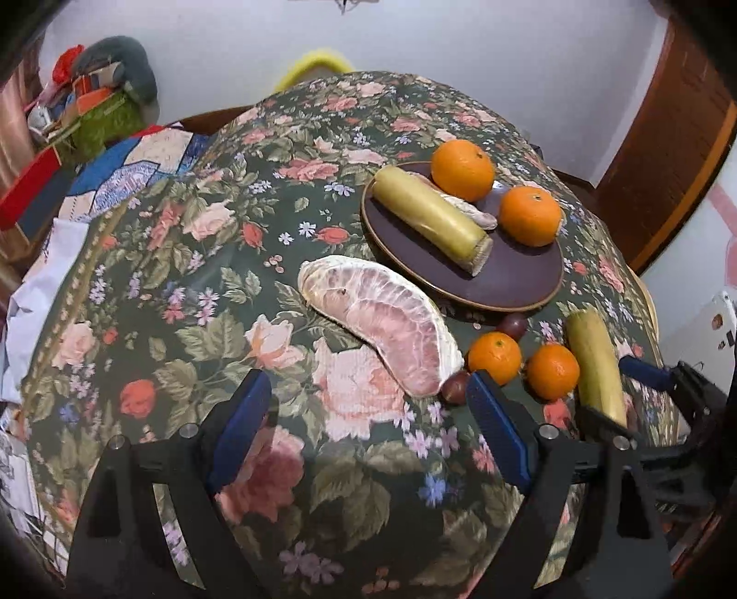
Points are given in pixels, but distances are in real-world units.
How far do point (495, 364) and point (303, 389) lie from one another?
10.7 centimetres

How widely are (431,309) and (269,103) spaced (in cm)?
56.7

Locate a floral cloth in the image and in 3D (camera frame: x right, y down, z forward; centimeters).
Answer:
(207, 299), at (-9.9, 0.1, 15.4)

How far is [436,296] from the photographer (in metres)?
0.20

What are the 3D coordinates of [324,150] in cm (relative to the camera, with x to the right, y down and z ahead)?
(-5.6, -18.1, 31.5)

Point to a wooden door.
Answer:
(668, 151)

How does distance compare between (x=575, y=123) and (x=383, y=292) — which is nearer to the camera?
(x=383, y=292)

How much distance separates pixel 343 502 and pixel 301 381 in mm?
67

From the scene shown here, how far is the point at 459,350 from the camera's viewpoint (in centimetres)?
17.0

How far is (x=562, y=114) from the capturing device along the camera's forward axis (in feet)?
3.99

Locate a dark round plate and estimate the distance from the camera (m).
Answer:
(516, 276), 0.217 m

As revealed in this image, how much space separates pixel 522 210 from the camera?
0.706ft

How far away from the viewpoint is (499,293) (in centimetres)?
20.0

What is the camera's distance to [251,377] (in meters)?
0.10

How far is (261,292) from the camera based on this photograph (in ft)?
0.56

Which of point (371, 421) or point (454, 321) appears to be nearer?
point (371, 421)

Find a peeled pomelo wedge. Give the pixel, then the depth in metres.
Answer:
(387, 317), 0.164 metres

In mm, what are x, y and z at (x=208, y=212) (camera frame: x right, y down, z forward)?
(-135, -71, 202)

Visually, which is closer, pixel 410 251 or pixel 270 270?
pixel 270 270

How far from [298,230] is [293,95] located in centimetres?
45.4

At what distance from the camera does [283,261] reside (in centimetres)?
19.2
